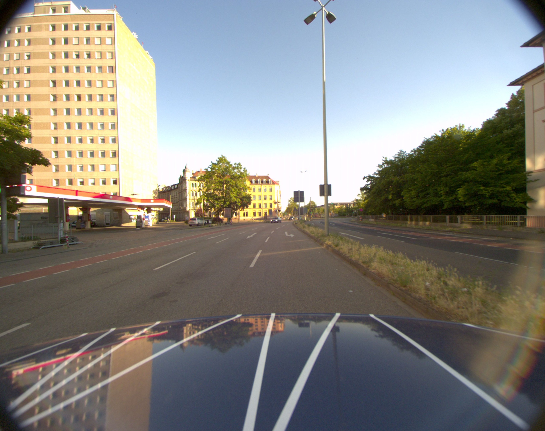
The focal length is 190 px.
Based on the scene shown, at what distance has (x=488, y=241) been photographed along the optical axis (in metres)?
11.4

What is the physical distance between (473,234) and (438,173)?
8.83 m

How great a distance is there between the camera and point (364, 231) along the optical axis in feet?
60.3

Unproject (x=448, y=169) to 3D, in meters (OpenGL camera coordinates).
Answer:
(20.64, 5.66, -22.56)

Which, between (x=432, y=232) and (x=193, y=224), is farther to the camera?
(x=193, y=224)

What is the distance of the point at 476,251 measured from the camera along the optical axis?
8.27 meters

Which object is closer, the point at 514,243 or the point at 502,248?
the point at 502,248

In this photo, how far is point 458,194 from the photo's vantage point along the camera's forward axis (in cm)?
1878

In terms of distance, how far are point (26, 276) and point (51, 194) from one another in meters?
16.1

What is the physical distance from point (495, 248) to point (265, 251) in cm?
1070

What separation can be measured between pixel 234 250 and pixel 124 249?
7249 millimetres

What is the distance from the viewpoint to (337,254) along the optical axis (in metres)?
7.31

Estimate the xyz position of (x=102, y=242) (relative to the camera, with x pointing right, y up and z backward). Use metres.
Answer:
(-13.25, -1.91, -14.83)

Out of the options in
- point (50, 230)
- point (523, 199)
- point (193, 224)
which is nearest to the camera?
point (50, 230)

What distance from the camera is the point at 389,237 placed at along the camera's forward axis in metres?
13.4

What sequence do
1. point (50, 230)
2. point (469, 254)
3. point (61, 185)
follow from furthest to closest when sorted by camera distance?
point (61, 185), point (50, 230), point (469, 254)

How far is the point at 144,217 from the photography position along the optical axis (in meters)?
30.8

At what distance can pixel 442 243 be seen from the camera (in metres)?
10.5

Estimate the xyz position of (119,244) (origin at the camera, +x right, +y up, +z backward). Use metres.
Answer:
(-11.23, -1.98, -13.96)

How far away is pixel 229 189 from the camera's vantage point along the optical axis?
51335 mm

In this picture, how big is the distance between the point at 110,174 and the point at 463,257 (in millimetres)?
50991

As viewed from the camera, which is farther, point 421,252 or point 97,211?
point 97,211

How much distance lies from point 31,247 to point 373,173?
135 feet
